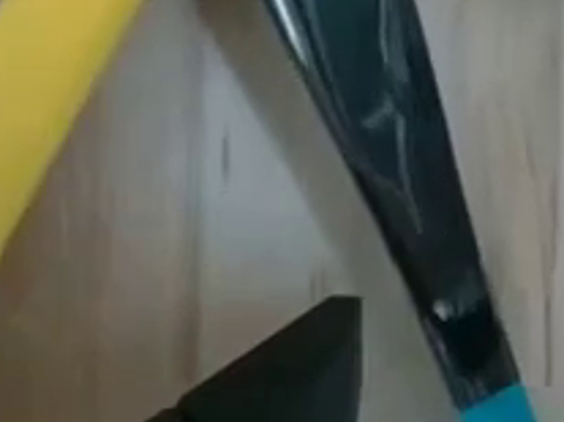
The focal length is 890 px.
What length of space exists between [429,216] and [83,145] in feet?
0.139

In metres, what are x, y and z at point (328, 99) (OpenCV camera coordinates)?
(0.006, -0.013, 0.107)

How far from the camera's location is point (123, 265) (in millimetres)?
112

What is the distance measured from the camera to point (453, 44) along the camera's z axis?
0.406 feet

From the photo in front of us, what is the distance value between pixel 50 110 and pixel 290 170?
0.105 ft

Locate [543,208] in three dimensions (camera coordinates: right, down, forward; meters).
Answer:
(0.039, 0.000, 0.129)

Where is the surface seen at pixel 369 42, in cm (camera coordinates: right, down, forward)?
(1.1, -2.0, 10.7)

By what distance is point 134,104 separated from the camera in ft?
0.365

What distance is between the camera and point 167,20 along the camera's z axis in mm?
112

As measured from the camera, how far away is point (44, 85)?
9.8 cm

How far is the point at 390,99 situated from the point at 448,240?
0.064 ft

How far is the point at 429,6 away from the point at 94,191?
0.168 ft

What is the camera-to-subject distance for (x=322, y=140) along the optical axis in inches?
4.67

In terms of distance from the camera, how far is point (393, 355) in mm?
123

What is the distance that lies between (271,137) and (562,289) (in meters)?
0.051

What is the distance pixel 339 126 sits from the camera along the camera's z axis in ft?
0.356

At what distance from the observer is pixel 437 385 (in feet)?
0.410
